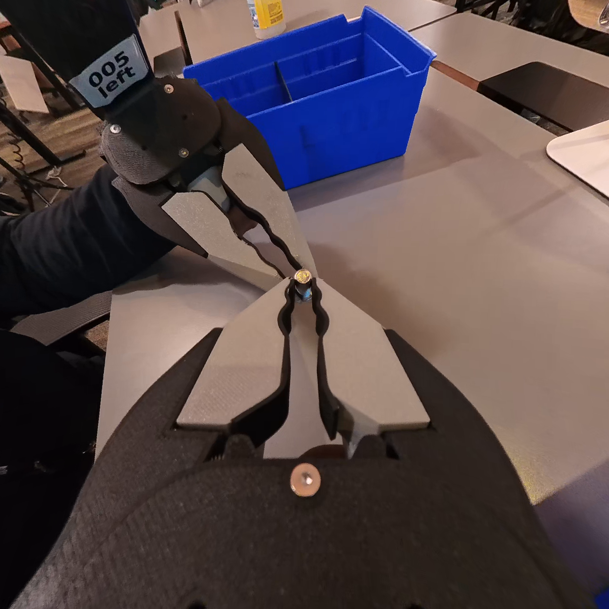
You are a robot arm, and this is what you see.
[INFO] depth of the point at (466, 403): 2.7 in.
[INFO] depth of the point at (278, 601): 1.4 in.
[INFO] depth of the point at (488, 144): 12.9 in.
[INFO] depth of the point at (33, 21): 3.7 in.
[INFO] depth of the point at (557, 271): 9.0 in.
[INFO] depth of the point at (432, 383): 2.9 in.
